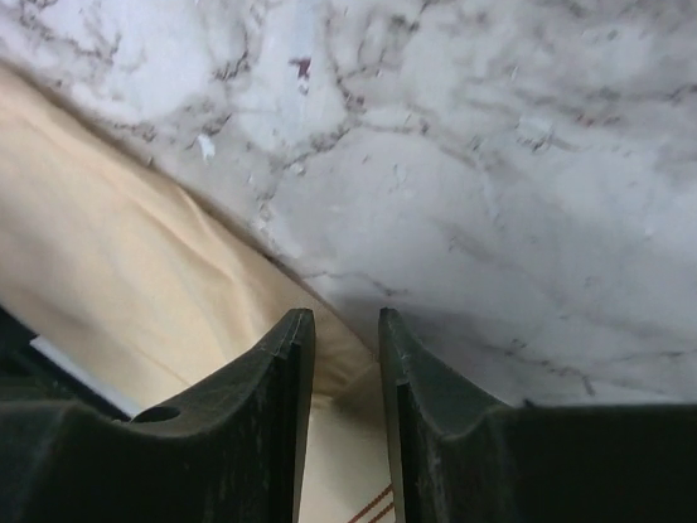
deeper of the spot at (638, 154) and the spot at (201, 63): the spot at (201, 63)
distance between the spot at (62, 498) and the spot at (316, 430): 14.6cm
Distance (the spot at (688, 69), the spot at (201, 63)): 12.4cm
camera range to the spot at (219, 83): 14.6cm
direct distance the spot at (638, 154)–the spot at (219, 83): 11.3cm
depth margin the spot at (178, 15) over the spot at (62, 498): 10.8cm
